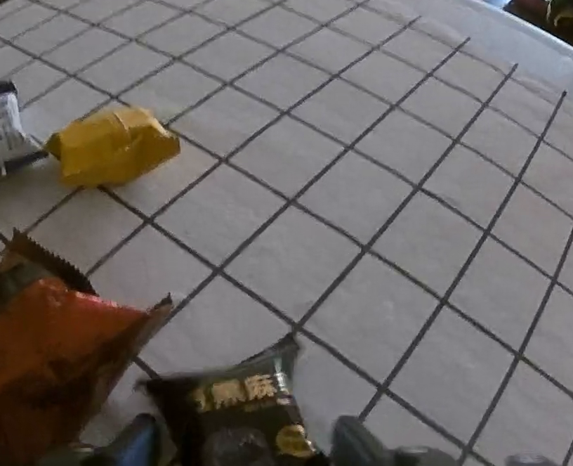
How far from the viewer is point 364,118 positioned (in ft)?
0.887

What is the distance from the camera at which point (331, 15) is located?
1.108 ft

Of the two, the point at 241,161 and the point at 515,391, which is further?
the point at 241,161

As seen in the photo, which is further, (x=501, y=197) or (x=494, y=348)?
(x=501, y=197)

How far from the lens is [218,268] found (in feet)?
0.670

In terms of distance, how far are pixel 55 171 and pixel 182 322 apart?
0.340ft

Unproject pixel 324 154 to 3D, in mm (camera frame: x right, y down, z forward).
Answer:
(18, -38, 250)

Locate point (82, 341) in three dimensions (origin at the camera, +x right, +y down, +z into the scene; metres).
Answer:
(-0.058, 0.030, 0.138)

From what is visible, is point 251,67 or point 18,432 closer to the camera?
point 18,432

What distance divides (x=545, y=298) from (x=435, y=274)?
0.054 m

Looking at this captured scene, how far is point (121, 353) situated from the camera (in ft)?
0.482

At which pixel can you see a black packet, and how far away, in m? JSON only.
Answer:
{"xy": [259, 443], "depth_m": 0.133}

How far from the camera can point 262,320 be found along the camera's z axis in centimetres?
19.2

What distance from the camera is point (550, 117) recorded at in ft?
0.975

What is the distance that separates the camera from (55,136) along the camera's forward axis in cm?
21.2

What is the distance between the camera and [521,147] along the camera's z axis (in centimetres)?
27.2

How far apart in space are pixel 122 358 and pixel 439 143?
19.3 centimetres

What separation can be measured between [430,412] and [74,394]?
0.121m
